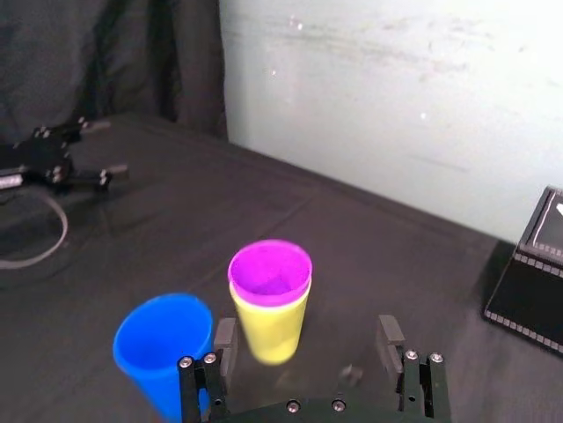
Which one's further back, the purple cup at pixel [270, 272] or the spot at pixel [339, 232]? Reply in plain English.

Of the purple cup at pixel [270, 272] and the spot at pixel [339, 232], the more distant from the viewpoint is the spot at pixel [339, 232].

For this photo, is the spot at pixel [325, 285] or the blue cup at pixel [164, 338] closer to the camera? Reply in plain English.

Of the spot at pixel [325, 285] and the blue cup at pixel [164, 338], the shallower in depth is the blue cup at pixel [164, 338].

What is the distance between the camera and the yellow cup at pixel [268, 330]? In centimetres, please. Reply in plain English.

The yellow cup at pixel [268, 330] lies at roughly 26.3 centimeters from the camera.

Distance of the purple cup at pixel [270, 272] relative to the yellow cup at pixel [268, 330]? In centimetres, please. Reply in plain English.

Straight-line distance, the yellow cup at pixel [268, 330] to the purple cup at pixel [270, 272]: 5.4 centimeters.

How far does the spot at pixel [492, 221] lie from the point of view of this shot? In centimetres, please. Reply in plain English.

The spot at pixel [492, 221] lies at roughly 69.2 centimeters from the camera.

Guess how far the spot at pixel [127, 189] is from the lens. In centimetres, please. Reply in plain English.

The spot at pixel [127, 189] is at a depth of 54.8 centimeters.

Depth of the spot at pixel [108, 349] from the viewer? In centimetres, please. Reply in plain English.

In this image, the depth of the spot at pixel [108, 349] is roughly 31.4 centimeters.

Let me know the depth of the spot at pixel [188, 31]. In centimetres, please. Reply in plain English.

From where the picture was taken, the spot at pixel [188, 31] is about 79.2 centimeters away.

